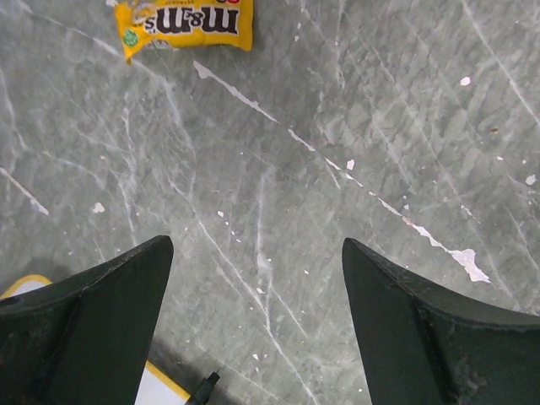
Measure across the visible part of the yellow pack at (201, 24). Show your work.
Physical size ≈ 12.6 cm
Endpoints: (118, 33), (253, 19)
Size in pixels = √((253 - 118)² + (33 - 19)²) = 136 px
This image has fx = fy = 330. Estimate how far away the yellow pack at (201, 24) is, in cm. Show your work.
Depth = focal length × physical size / size in pixels = 330 × 12.6 / 136 = 30.6 cm
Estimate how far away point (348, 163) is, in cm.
29.0
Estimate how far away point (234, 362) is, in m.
0.328
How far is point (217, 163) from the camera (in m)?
0.315
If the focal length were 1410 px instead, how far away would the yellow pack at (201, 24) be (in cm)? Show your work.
Depth = focal length × physical size / size in pixels = 1410 × 12.6 / 136 = 130.6 cm
